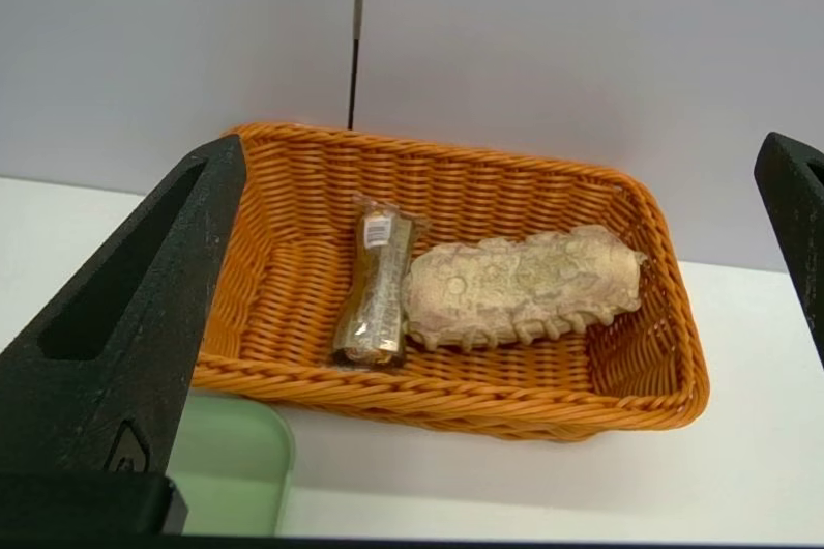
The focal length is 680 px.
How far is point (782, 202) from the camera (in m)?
0.119
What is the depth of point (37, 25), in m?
0.418
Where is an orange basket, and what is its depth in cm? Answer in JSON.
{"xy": [612, 378], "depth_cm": 41.3}
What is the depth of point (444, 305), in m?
0.412
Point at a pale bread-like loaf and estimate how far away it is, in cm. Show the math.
Position in the image: (497, 290)
Endpoints: (407, 304), (640, 273)
Span in the image = √((640 − 407)² + (304 − 273)²) = 235 px
Real span ≈ 14.2 cm
Depth = focal length × real span / span in the image = 680 × 14.2 / 235 = 41.1 cm
